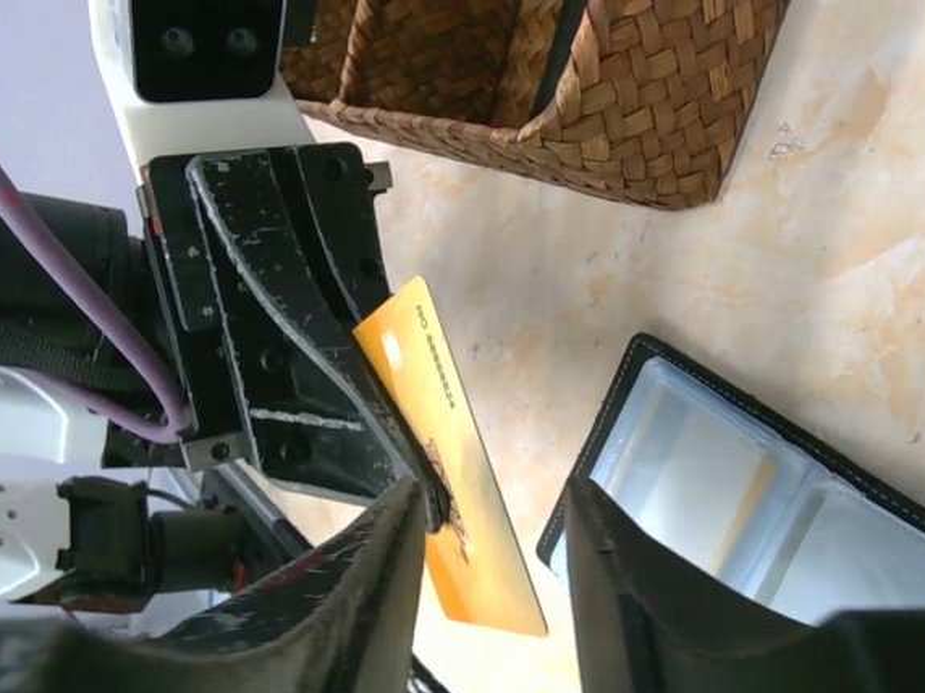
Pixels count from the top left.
1. How far should the end effector advance along its axis to be level with the wicker tray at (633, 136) in inches?
4.6 in
2. Q: lateral offset of the wicker tray from the end effector's fingertips. In inches, please.
1.6 in to the right
3. Estimate the distance between the camera and the gold credit card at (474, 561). In inches, please.
6.7 in
